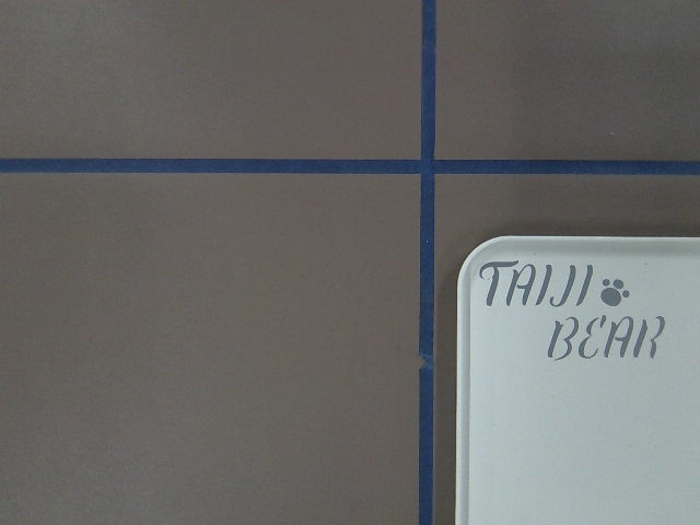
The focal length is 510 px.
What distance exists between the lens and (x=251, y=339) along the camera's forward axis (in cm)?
35.8

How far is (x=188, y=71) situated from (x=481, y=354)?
11.18 inches

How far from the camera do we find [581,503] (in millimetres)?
355

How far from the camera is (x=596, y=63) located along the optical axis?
351 mm

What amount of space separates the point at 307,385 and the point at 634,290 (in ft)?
0.78

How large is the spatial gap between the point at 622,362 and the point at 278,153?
0.28m

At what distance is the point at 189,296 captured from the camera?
14.08 inches

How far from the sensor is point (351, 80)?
0.35 m

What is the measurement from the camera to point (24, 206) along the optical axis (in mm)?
357

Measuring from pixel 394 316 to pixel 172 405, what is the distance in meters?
0.17

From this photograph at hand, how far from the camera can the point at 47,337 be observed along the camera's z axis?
0.36m

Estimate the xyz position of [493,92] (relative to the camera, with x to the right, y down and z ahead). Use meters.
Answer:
(0.099, -0.120, 0.352)

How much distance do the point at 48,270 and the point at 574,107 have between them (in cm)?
38.5

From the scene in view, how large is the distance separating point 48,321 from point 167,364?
90 millimetres

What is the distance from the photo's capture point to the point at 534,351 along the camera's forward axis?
35.4 centimetres

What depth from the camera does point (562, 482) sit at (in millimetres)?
355

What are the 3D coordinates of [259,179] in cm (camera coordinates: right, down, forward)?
(-6.3, -6.0, 35.5)

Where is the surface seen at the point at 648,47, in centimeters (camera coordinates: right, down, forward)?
(20.6, -15.1, 35.1)
